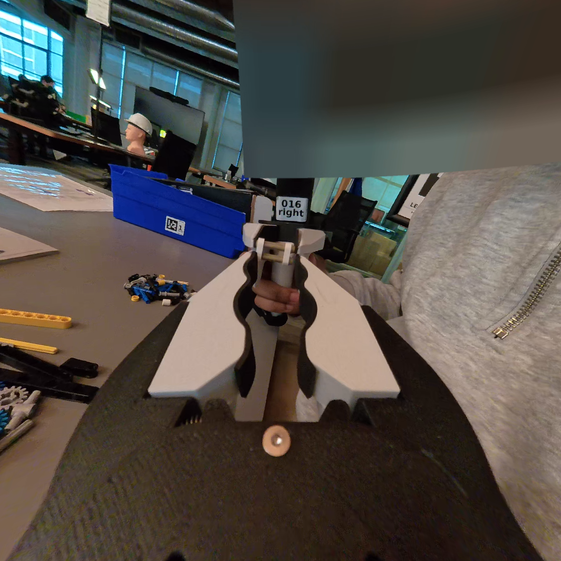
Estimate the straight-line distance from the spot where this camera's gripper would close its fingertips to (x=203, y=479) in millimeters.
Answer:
121

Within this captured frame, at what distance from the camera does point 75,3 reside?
14.302ft

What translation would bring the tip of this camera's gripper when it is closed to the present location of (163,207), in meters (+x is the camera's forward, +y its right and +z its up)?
(0.322, -0.236, 0.133)

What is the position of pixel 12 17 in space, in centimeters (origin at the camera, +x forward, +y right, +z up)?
(474.7, -541.3, 530.1)

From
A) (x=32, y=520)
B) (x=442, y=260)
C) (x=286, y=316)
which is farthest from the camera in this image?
(x=286, y=316)

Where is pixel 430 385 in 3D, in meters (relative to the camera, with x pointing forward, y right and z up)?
(0.065, 0.042, -0.029)

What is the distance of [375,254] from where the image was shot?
14.206 feet

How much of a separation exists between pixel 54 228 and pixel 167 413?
457 mm

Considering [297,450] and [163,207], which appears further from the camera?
[163,207]

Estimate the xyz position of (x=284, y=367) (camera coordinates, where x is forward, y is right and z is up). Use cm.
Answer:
(26.4, 0.5, -9.8)

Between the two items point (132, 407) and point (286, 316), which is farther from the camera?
point (286, 316)

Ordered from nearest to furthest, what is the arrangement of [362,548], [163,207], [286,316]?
[362,548]
[286,316]
[163,207]

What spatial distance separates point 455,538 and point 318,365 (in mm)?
40

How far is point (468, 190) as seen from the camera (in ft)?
0.723

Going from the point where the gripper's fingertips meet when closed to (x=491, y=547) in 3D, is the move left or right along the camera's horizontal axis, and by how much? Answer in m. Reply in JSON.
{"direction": "right", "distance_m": 0.034}

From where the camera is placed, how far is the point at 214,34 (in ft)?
13.642

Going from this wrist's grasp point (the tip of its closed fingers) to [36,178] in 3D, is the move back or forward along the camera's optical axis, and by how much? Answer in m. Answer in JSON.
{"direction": "forward", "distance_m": 0.405}

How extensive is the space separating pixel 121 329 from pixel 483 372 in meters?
0.288

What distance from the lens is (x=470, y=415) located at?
135 millimetres

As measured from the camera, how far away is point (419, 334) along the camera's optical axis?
19.6 cm

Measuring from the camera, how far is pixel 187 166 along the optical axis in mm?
2480

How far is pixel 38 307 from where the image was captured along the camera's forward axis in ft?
0.705

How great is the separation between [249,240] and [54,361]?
0.561 feet

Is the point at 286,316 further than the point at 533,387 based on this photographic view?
Yes

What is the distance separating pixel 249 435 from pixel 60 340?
0.737 feet

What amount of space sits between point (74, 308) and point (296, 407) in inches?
9.16

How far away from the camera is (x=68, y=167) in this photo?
3.936 m
